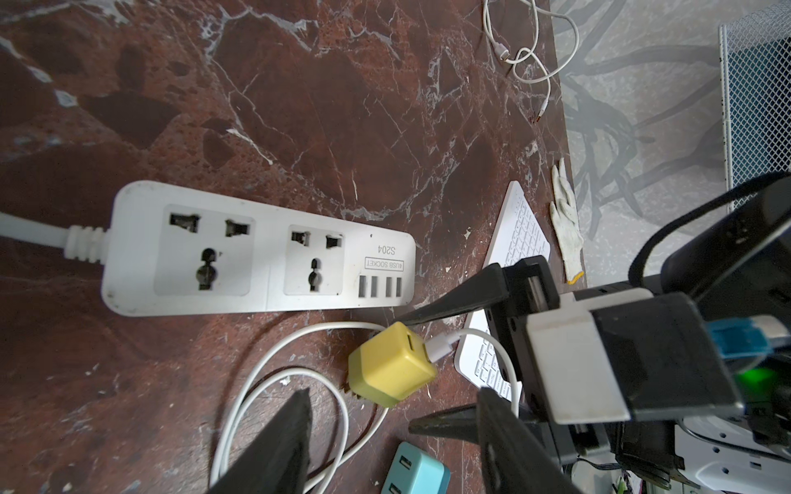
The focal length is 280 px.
**Question:** On a centred gripper, which side is a bumper pad against the power strip least needed, left or right?
**Answer:** right

**Question:** Someone meant to say 'the right one' of the yellow charger and the white glove, as the camera sees them, but said 'the left one' by mistake. Which did they intend, the white glove or the yellow charger?
**Answer:** the white glove

**Question:** Suppose the power strip got nudged directly away from the yellow charger. Would it move to the left or right in the image?
**Answer:** left

**Question:** Is the claim 'the power strip is nearer the camera than the white glove' true?
**Answer:** yes

**Question:** After a left-right mirror of this image, would the white glove sit in the left or right half?
**Answer:** left

**Question:** In the OpenGL convention, where the camera looks down the negative z axis, which object has a z value nearer to zero, the white glove or the yellow charger?
**Answer:** the yellow charger

